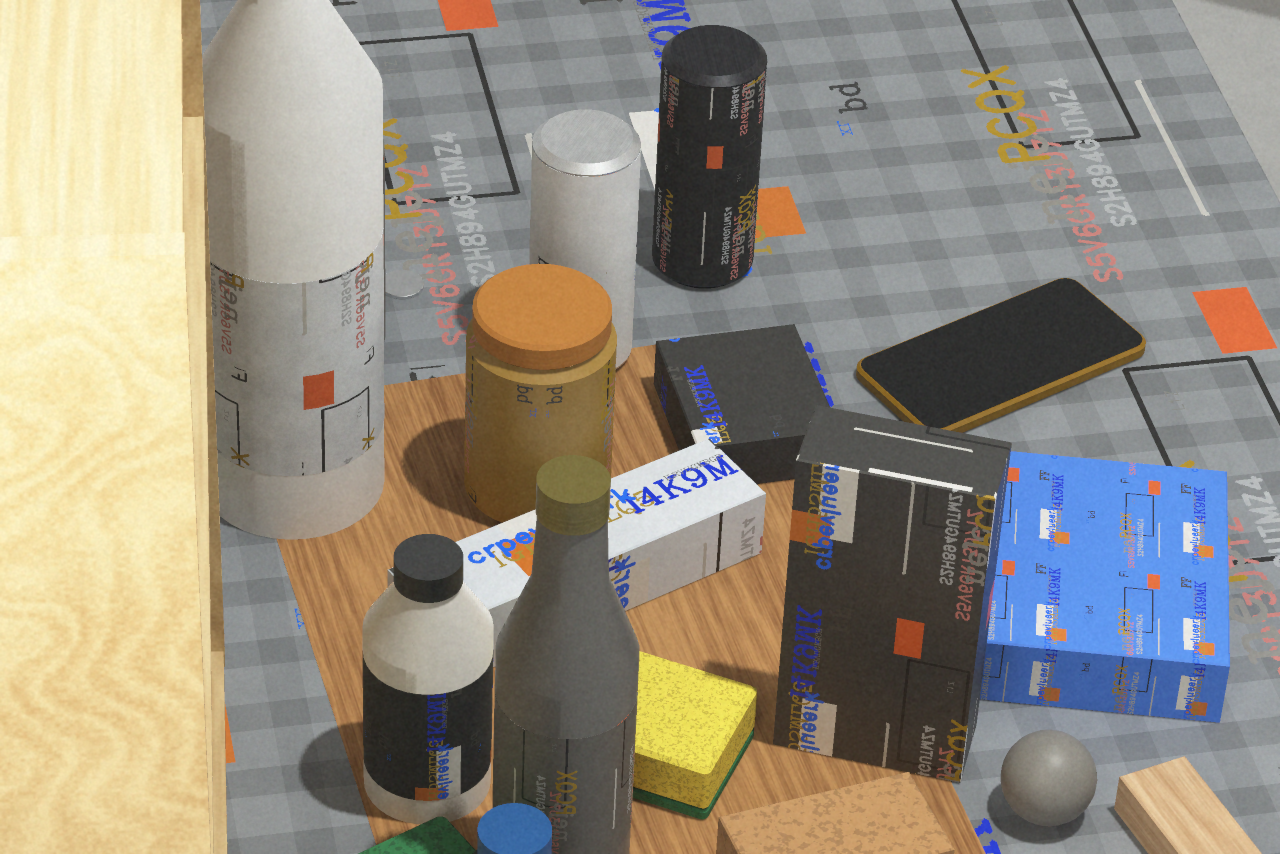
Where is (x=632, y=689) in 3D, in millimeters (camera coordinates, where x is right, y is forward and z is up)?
(-3, 1688, -109)

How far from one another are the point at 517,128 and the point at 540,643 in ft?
1.979

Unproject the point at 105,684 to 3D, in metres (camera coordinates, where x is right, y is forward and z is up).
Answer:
(-0.159, 1.210, -0.077)

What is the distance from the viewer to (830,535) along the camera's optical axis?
69.30 inches

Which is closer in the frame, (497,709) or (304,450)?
(497,709)

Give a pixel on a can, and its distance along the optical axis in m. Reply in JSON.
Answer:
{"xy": [589, 205], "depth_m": 1.970}

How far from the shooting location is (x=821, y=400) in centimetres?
199.3

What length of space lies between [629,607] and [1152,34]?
1.894ft

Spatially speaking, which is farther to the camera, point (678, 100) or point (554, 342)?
point (678, 100)

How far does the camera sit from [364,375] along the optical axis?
1903 millimetres

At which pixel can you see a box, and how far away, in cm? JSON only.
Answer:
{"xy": [741, 396], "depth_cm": 199.3}

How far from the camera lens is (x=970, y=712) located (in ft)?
5.947

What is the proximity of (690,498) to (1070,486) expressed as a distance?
0.600ft

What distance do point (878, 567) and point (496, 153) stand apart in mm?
508

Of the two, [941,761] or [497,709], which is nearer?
[497,709]

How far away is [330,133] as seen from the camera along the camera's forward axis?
1800mm

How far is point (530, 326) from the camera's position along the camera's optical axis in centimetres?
189.1

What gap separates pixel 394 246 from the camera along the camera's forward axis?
6.968ft

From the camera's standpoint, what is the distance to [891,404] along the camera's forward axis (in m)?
2.031
